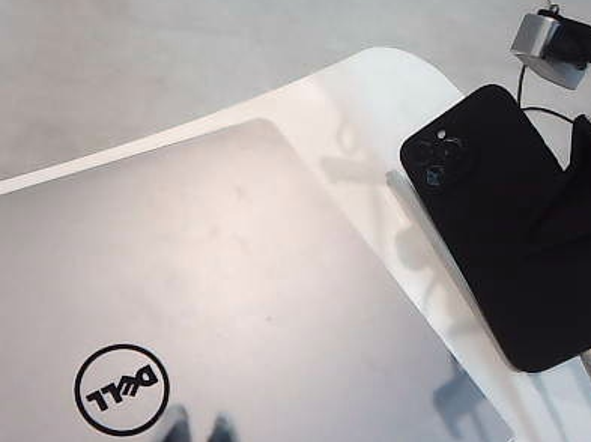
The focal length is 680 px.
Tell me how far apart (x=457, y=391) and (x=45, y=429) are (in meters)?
0.200

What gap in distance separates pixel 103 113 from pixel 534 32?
1.048 meters

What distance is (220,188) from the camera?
381mm

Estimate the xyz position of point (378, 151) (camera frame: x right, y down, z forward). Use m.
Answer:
(0.057, -0.049, 0.474)

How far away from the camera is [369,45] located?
1.743m

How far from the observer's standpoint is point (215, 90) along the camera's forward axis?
57.34 inches

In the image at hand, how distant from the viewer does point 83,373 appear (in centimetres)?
29.6

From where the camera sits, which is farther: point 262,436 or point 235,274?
point 235,274

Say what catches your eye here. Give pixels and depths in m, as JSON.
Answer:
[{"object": "charging port", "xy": [587, 354], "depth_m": 0.414}, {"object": "table", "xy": [403, 83], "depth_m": 0.530}]

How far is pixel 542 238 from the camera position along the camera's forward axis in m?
0.392

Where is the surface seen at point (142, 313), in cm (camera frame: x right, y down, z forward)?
(-7.2, 4.3, 32.1)

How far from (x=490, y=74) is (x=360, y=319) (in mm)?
1640

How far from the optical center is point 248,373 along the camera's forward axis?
1.060 ft

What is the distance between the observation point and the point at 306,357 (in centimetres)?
33.9

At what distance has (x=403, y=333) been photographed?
368mm

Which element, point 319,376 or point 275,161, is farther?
point 275,161

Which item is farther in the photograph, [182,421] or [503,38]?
[503,38]

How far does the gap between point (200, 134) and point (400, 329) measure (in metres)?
0.159
